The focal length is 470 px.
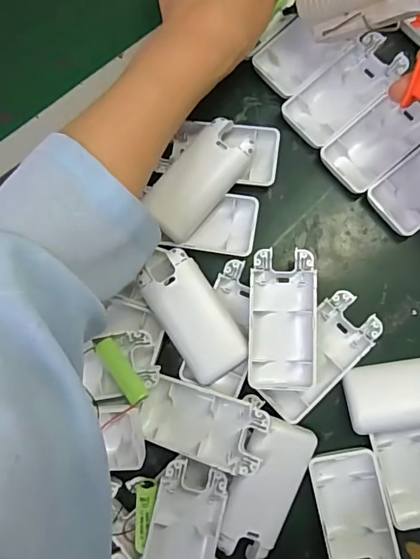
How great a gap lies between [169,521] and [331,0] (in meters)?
0.366

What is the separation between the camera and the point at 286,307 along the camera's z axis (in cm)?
33.4

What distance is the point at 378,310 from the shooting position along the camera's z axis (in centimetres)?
34.4

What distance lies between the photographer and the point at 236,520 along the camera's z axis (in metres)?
0.316

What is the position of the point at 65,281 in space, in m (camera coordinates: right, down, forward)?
(-0.071, 0.001, 0.234)

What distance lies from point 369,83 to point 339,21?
0.062 meters

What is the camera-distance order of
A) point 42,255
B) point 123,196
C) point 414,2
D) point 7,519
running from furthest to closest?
point 414,2
point 123,196
point 42,255
point 7,519

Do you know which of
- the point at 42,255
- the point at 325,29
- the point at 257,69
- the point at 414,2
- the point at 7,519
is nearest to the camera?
the point at 7,519

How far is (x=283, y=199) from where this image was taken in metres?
0.358

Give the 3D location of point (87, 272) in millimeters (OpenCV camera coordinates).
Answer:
(-66, -4, 255)

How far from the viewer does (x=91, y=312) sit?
25.2cm

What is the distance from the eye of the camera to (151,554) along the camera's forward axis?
1.056 feet

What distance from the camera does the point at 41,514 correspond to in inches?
7.67

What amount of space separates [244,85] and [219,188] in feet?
0.307

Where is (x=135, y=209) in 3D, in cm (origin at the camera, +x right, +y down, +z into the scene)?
(-4.0, -3.9, 25.7)

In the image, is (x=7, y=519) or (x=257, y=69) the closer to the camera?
(x=7, y=519)

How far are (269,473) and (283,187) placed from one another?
0.206 m

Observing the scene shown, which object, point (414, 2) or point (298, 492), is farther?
point (298, 492)

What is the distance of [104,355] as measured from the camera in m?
0.327

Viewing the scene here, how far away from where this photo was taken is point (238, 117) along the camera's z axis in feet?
1.215

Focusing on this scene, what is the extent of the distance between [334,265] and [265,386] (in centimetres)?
10.3

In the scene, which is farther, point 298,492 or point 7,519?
point 298,492

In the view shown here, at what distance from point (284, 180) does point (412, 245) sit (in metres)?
0.107
